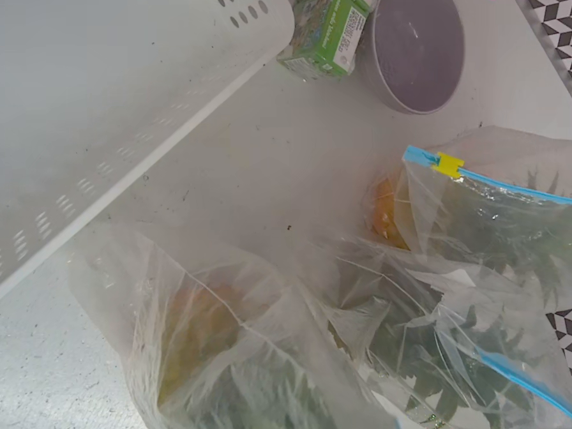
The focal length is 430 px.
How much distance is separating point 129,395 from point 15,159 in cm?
18.6

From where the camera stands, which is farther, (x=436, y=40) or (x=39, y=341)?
(x=436, y=40)

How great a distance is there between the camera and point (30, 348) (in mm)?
346

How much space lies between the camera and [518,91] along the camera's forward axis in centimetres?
53.2

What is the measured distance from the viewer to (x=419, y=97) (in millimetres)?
406

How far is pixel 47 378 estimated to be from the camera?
0.35m

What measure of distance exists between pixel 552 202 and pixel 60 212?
289mm

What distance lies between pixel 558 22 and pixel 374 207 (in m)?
0.37

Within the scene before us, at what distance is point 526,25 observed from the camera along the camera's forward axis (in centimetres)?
52.4

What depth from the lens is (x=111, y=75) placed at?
338 mm

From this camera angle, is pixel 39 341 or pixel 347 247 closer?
pixel 39 341

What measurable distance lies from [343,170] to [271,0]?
18.1cm

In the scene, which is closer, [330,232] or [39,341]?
[39,341]

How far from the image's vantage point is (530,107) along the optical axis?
55.1 cm

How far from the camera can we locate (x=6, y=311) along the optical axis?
13.29 inches

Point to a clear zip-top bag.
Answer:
[243,403]

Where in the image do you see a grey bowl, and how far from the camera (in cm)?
(417, 39), 41.6 cm

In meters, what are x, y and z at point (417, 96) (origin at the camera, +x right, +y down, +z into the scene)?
(0.132, -0.108, 0.407)

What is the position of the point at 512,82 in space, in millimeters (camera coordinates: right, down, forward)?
(303, -166, 524)
